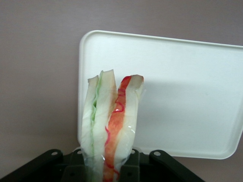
From the look of it, the tray seen at (182, 95) is 32.5 cm from the camera.
From the look of it, point (45, 98) is 32.6 cm from the camera.
From the look of it, point (95, 153) is 10.0 cm from the camera.
From the look of it, the sandwich seen at (110, 125) is 10.4 cm from the camera.
From the look of it, point (203, 112) is 33.5 cm from the camera.
From the look of it, point (89, 98) is 11.7 cm from the camera.
